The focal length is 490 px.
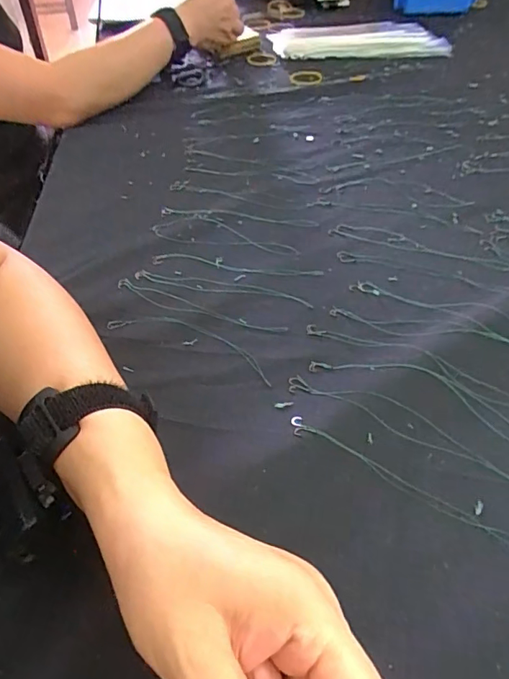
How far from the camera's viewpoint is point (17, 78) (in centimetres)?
59.3

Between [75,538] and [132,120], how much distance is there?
0.542 m

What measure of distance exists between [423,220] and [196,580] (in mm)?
412

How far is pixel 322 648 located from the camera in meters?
0.153

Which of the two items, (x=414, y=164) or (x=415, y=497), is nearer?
(x=415, y=497)

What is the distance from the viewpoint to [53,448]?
22.7 cm

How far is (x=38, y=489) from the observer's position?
239 millimetres

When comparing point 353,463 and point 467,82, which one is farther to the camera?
point 467,82

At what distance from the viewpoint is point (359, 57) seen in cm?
76.2

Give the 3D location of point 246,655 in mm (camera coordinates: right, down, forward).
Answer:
(-3, 108, 157)

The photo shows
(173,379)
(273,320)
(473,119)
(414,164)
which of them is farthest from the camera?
(473,119)

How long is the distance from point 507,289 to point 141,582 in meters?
0.363

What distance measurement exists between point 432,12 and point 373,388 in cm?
78.1

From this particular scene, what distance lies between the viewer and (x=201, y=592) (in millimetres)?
161

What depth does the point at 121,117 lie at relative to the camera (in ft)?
2.076

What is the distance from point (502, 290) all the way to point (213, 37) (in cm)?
56.1

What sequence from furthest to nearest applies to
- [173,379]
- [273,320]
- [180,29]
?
[180,29] → [273,320] → [173,379]

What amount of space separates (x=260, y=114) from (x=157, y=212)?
0.231 meters

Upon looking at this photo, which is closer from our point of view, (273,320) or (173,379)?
(173,379)

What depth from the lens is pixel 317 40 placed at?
74.6 centimetres

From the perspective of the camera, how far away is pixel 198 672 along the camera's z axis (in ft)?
0.485

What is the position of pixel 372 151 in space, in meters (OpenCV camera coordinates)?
(0.127, -0.204, 0.578)

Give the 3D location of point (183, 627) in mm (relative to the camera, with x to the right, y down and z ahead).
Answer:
(-24, 98, 155)
